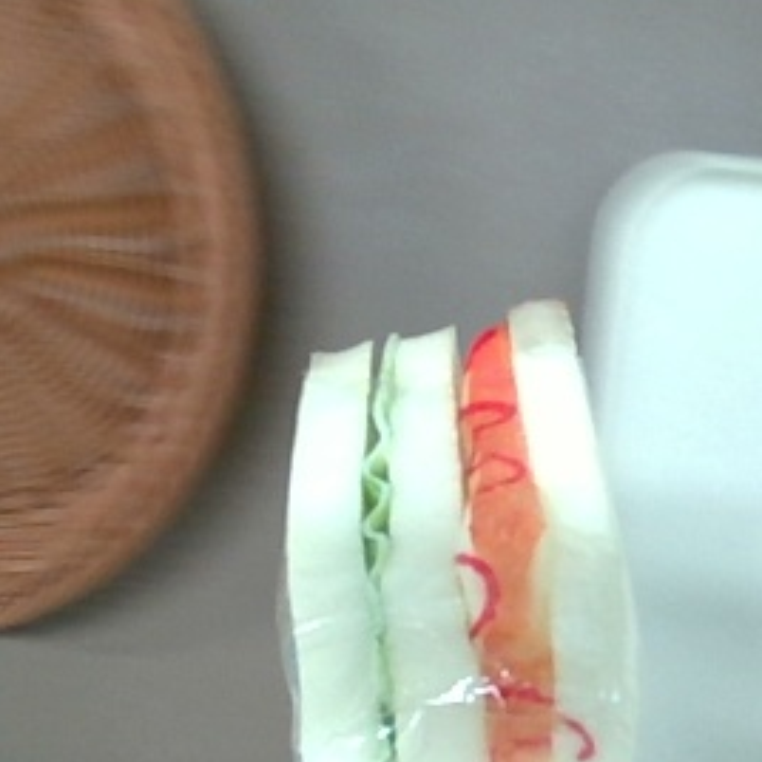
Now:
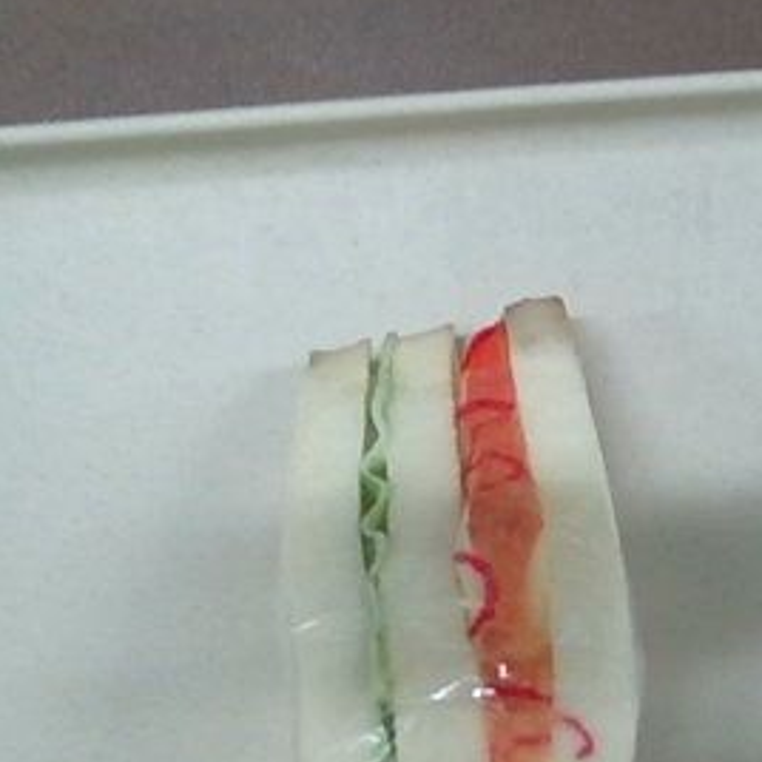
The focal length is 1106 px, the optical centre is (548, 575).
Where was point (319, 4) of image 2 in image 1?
out of view
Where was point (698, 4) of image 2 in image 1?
out of view
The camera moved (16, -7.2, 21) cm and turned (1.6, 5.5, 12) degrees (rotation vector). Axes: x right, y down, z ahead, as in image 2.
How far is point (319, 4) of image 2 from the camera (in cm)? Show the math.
Match in image 1: out of view, so can't triangulate
Depth by eye: about 20.1 cm
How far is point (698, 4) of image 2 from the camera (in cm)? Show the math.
Match in image 1: out of view, so can't triangulate
Depth by eye: about 20.3 cm
